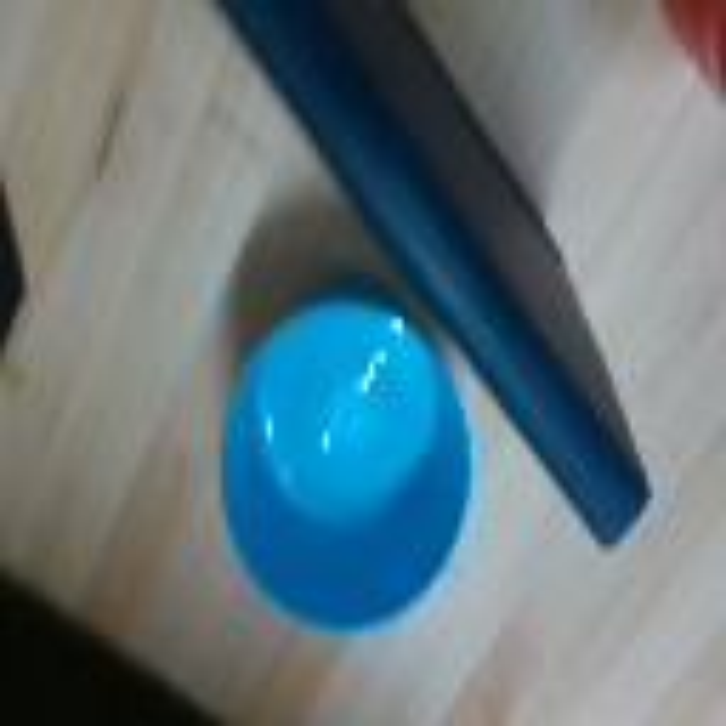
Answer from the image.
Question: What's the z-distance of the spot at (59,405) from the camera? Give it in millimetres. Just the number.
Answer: 379

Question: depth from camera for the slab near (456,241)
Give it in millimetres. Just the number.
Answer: 177

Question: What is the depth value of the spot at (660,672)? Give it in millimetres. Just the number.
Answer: 407

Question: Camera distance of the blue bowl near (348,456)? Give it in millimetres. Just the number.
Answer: 364

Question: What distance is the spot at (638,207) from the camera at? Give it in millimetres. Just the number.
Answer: 337

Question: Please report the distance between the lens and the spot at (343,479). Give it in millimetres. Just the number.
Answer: 367

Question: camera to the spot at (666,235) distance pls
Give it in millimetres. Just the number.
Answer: 340

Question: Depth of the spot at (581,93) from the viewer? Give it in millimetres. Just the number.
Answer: 323

